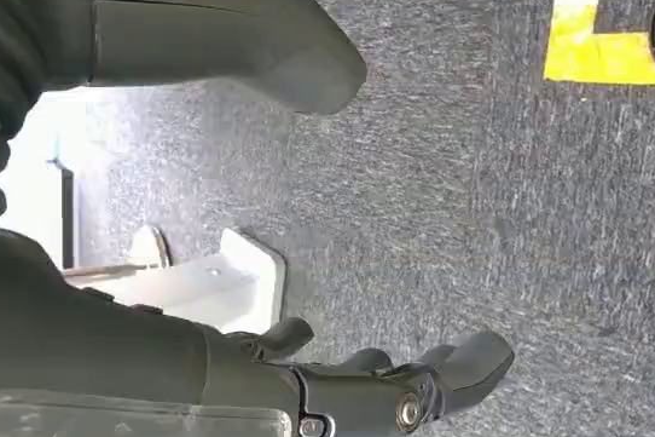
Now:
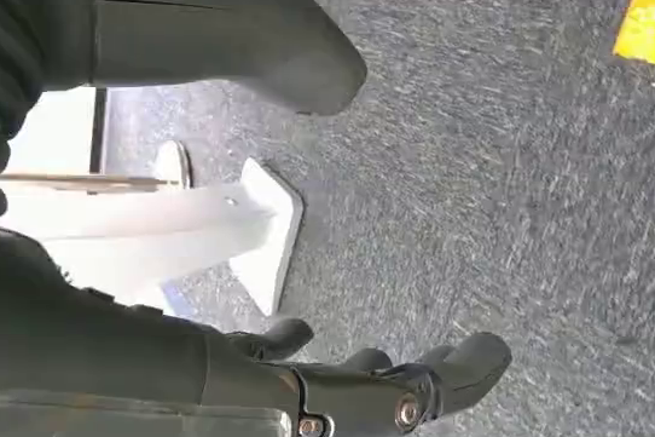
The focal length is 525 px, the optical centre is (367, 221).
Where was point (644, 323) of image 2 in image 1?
[619, 312]
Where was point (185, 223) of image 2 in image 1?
[172, 299]
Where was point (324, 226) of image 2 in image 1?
[308, 281]
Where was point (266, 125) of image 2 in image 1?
[238, 195]
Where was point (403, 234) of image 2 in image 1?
[385, 273]
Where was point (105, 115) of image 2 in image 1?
[74, 213]
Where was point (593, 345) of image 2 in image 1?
[579, 342]
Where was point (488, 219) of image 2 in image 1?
[462, 244]
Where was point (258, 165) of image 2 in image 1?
[235, 233]
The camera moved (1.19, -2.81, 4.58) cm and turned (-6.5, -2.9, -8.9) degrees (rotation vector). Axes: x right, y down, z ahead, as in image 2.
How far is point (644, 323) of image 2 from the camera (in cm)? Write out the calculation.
In image 1: (619, 312)
Lens distortion: small
Corrected for the turn = (619, 312) rotated by (6.5, 2.9, 8.9) degrees = (635, 293)
Disparity in y = 293 - 323 = -30 px
Pixels from centre = 293 - 221 = 72 px
Depth = (focal length × move down - pixels from centre × move ahead) / disparity = (525 × (-2.81) - 72 × 4.58) / (-30) = (-1475.25 - 329.76) / (-30) = -1805.01 / (-30) = 60.2 cm
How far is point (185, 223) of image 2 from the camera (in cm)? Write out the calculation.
In image 1: (172, 299)
Lens distortion: small
Corrected for the turn = (172, 299) rotated by (6.5, 2.9, 8.9) degrees = (198, 210)
Disparity in x = 198 - 185 = 13 px
Pixels from centre = 198 - 367 = -169 px
Depth = (focal length × move right - pixels from centre × move ahead) / disparity = (525 × 1.19 - (-169) × 4.58) / 13 = (624.75 - (-774.02)) / 13 = 1398.77 / 13 = 107.6 cm
